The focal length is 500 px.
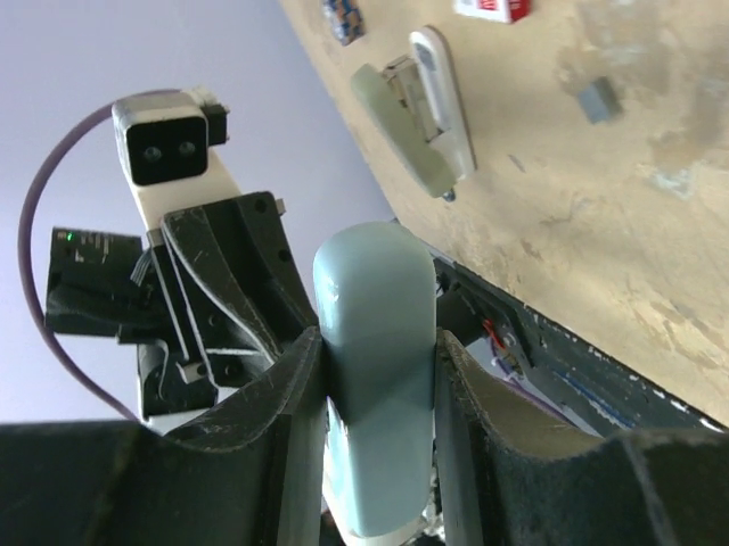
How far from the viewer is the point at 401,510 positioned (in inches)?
6.09

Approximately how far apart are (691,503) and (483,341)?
20.58 inches

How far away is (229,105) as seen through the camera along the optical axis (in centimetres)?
69.7

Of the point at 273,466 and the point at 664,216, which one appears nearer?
the point at 273,466

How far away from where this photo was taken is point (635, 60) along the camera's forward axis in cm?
16.0

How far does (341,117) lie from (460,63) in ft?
1.576

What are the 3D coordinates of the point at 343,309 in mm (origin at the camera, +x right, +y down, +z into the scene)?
(-5, 9, 118)

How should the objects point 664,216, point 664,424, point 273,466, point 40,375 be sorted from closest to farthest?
point 273,466, point 664,216, point 664,424, point 40,375

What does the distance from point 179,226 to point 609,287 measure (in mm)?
233

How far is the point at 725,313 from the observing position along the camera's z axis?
0.620ft

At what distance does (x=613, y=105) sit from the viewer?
0.180 metres

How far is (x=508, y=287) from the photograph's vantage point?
1.403 feet

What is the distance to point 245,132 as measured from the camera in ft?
2.332

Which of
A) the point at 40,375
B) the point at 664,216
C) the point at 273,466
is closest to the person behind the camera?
the point at 273,466

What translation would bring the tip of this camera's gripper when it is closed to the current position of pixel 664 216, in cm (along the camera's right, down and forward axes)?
(11.4, -5.1, 4.2)

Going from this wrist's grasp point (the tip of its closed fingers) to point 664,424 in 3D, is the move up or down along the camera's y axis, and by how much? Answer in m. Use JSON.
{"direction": "down", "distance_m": 0.064}

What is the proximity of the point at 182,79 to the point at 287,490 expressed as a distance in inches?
27.68

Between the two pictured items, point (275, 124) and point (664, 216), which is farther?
point (275, 124)

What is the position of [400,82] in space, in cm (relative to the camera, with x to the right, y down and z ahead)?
(2.1, -10.9, 28.2)

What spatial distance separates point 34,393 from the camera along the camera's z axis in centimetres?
74.4

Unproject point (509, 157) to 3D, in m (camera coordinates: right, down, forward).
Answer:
(0.085, -0.067, 0.285)

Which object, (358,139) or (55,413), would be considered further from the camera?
(55,413)

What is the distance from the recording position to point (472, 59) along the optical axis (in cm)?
26.1

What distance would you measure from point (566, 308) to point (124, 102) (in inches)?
11.65

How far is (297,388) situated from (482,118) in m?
0.238

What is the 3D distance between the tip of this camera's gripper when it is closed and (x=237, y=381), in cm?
15.1

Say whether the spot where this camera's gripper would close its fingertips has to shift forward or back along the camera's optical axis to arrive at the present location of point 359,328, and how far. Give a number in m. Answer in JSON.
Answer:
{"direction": "back", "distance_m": 0.028}
